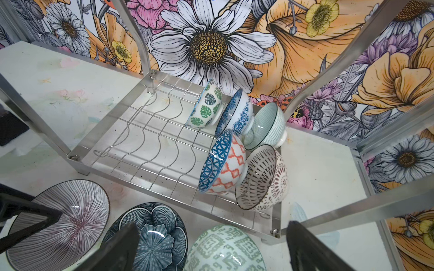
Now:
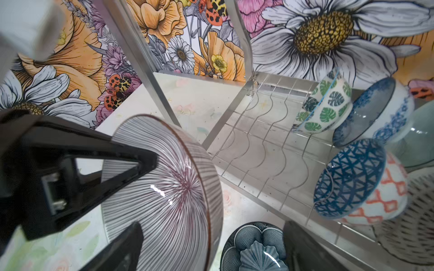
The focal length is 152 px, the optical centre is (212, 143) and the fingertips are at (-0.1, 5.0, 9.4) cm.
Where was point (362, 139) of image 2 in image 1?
[225, 130]
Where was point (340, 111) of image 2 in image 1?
[214, 109]
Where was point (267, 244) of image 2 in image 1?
[157, 224]
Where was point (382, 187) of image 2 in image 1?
[229, 160]
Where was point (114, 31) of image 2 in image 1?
out of view
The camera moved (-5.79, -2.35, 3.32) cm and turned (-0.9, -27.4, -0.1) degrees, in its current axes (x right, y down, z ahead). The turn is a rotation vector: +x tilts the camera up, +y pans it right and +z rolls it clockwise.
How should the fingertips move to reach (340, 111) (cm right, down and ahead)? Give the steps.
Same point in image 1: (214, 109)
Lens distortion: small
Without the rotation = (214, 109) rotated by (0.9, 27.4, 0.1) degrees = (294, 102)
Shift in x = 294 - 340 = -46 px
Pixels from centre = 294 - 212 = 82 px
Depth = (focal length * move right - pixels from centre * move ahead) / shift = (152 * (-5.79) - 82 * 3.32) / (-46) = (-880.08 - 272.24) / (-46) = -1152.32 / (-46) = 25.1 cm
Right of the camera: about 21.2 cm
Down from the camera: about -4.9 cm
Offset = (right, down, depth) - fingertips = (21.2, -4.9, 25.1) - (-0.1, 5.0, 9.4) = (21.3, -9.9, 15.7) cm
Would the fingertips close on that exact spot? no
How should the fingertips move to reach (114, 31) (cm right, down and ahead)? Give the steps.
Same point in image 1: out of view, so can't triangulate
Depth by eye: about 14.1 cm
Right of the camera: about -9.1 cm
Down from the camera: about -9.8 cm
Offset = (right, down, depth) - fingertips = (-9.1, -9.8, 14.1) - (-0.1, 5.0, 9.4) = (-9.0, -14.8, 4.7) cm
Would the fingertips close on that exact spot? no
